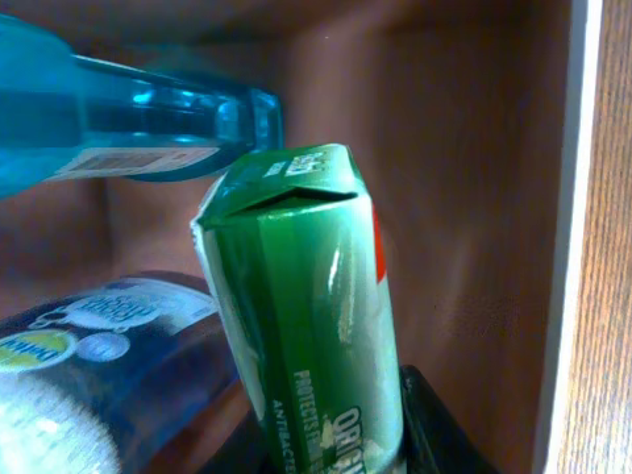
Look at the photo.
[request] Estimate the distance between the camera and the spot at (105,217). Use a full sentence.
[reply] In this image, the depth of the spot at (105,217) is roughly 22.3cm.
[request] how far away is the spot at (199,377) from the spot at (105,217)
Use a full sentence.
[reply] The distance from the spot at (105,217) to the spot at (199,377) is 10.4cm.
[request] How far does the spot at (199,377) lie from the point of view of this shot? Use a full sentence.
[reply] In camera coordinates, the spot at (199,377) has a depth of 16.6cm.
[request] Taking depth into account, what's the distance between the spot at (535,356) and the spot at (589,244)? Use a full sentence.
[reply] The vector from the spot at (535,356) to the spot at (589,244) has a length of 5.0cm.
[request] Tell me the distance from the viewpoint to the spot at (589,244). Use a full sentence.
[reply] The distance between the lens and the spot at (589,244) is 15.1cm.
